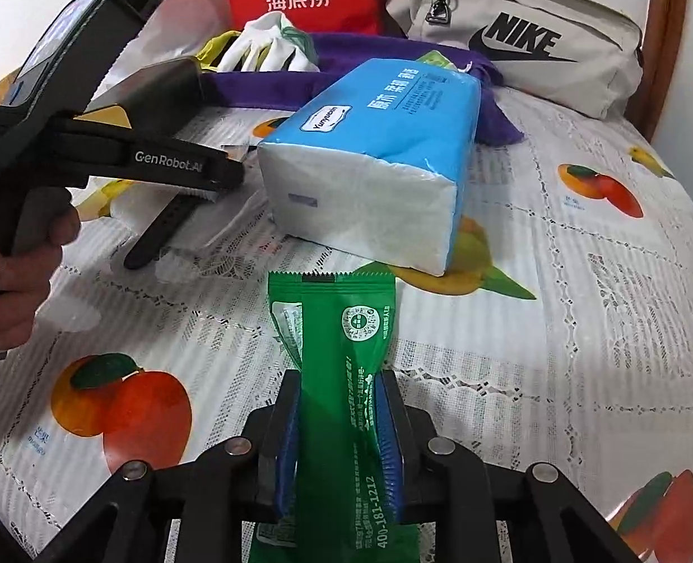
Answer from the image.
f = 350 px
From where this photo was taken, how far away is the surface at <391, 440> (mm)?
80mm.
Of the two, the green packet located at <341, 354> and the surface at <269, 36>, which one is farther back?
That would be the surface at <269, 36>.
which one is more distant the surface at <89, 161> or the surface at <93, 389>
That's the surface at <93, 389>.
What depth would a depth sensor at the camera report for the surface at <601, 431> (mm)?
Somewhere near 105mm.
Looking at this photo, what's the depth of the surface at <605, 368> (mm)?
123mm.
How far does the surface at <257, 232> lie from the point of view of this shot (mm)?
About 180mm.
